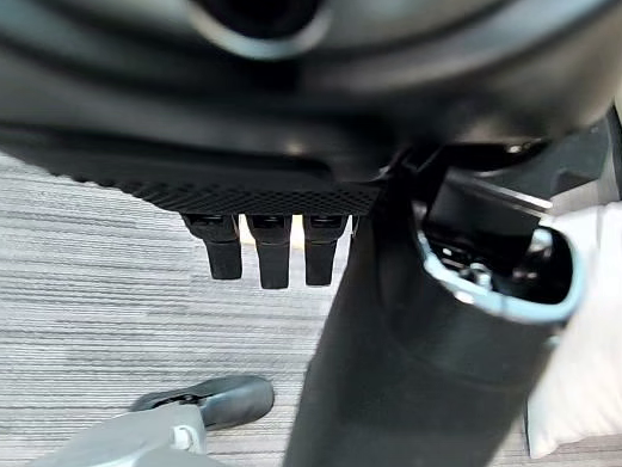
- pixel (103, 194) observed depth: 590 mm
- pixel (162, 204)/pixel (457, 326) farther from lens: pixel (162, 204)
- range to pixel (18, 252): 565 mm
